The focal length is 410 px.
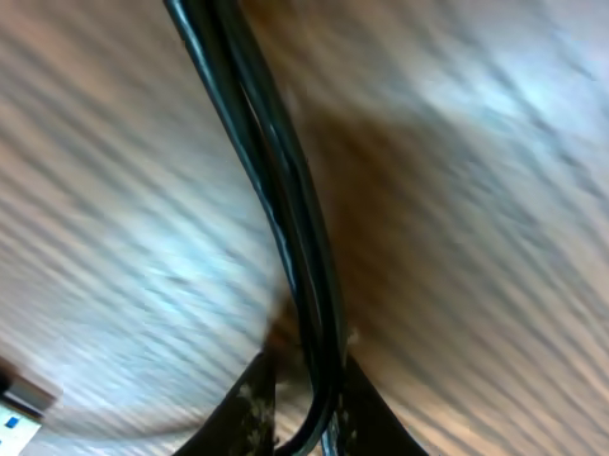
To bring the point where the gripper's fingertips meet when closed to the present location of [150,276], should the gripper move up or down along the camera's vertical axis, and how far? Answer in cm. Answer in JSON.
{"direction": "up", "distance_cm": 2.4}

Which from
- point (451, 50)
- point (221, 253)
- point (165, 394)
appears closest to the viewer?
point (451, 50)

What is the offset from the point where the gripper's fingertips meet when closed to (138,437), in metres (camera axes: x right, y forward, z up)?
(-0.046, 0.018, -0.024)

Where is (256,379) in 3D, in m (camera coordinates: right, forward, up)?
(-0.009, 0.081, -0.030)

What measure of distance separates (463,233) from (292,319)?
3.9 cm

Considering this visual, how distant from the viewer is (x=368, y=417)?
0.210 ft

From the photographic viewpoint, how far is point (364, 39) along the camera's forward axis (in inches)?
2.40

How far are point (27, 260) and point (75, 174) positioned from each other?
0.085ft

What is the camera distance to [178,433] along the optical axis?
0.363 feet

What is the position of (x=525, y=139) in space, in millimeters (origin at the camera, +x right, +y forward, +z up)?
(35, 65, 14)

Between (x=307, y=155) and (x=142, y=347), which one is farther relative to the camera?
(x=142, y=347)

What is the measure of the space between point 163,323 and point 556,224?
0.267ft

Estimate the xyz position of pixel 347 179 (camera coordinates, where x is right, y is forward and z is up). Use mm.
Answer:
(7, 71, 8)

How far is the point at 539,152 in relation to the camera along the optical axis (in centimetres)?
6.6

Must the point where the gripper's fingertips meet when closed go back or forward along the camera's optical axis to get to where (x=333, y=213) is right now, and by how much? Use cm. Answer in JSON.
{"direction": "back", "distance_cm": 2.1}

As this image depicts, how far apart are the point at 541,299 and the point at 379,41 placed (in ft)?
0.188

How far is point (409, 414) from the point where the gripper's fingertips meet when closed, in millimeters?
28

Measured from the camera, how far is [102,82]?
2.68 inches

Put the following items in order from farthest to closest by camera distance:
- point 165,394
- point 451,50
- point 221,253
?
point 165,394 → point 221,253 → point 451,50

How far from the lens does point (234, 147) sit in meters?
0.067

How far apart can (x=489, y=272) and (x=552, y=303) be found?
0.015 metres

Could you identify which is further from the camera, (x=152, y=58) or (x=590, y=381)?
(x=590, y=381)

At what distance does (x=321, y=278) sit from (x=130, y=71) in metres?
0.048

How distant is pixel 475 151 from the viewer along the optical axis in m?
0.067

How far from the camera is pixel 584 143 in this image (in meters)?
0.065

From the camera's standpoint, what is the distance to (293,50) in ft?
0.205

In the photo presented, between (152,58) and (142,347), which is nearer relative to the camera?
(152,58)
